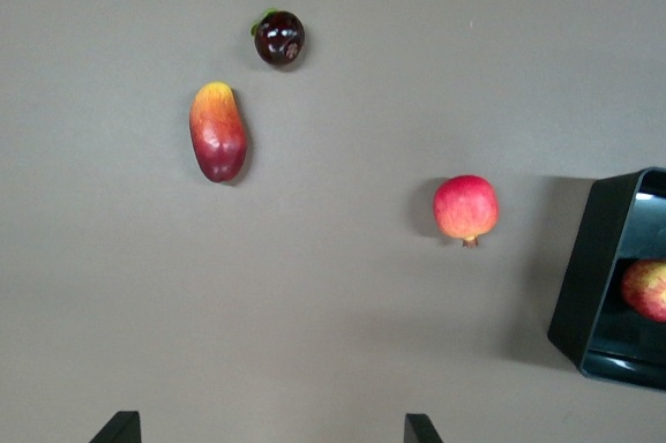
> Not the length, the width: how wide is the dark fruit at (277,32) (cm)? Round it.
6 centimetres
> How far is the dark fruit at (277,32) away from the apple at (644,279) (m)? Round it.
0.53 metres
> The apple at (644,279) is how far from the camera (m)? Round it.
0.53 metres
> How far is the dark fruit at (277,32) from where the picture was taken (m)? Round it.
0.52 metres
